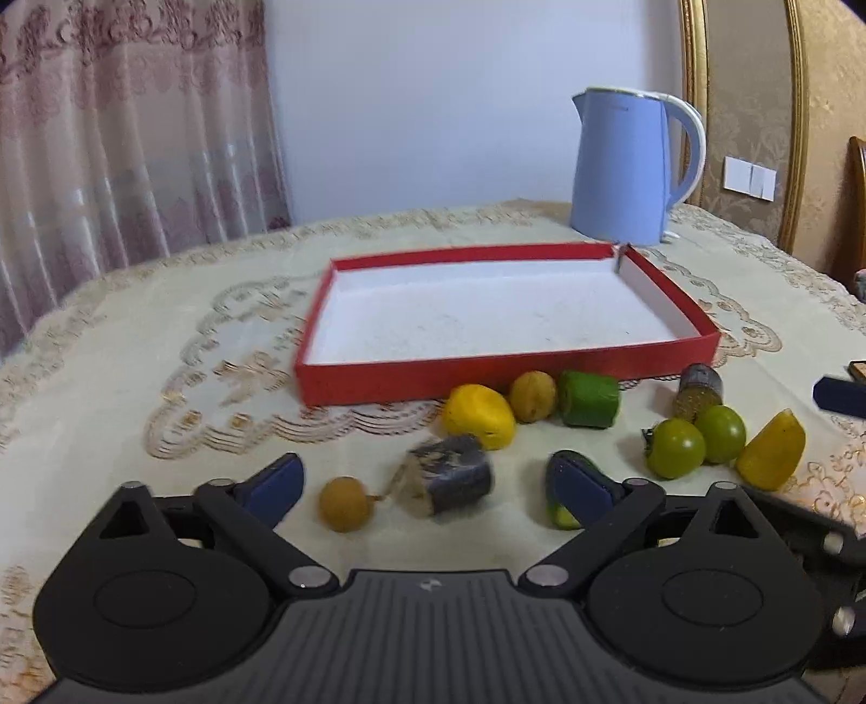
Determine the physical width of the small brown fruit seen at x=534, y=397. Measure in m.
I'd estimate 0.030m.
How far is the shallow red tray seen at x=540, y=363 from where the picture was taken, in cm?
The camera is 24.8cm from the shallow red tray seen at x=540, y=363.
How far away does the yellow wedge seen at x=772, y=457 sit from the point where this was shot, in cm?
Looks like 16.4cm.
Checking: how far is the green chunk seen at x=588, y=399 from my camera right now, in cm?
Roughly 22.3cm from the viewpoint.
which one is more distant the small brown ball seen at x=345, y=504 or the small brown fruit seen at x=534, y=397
That would be the small brown fruit.
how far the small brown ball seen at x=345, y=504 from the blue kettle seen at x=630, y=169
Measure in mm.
About 547mm, straight-line.
